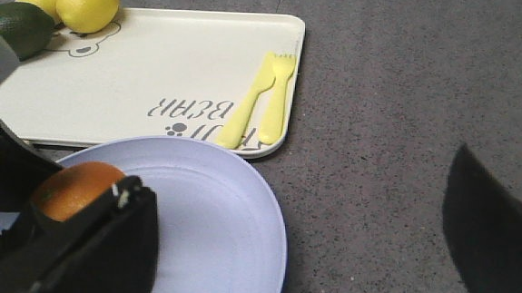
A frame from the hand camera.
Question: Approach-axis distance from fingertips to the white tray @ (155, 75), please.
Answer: 15.1 inches

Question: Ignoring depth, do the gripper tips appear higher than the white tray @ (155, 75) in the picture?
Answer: no

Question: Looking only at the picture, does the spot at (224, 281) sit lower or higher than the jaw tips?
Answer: lower

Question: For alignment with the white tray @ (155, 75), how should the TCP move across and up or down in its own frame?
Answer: 6.2 inches left / 4.0 inches down

